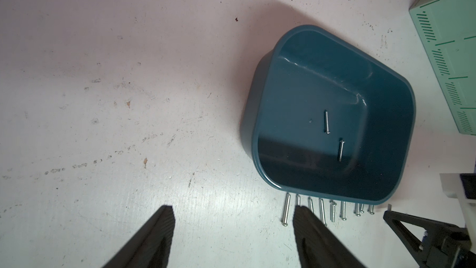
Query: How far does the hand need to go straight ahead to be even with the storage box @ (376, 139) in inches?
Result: About 7.0 in.
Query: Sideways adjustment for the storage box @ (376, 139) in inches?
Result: 9.2 in to the right.
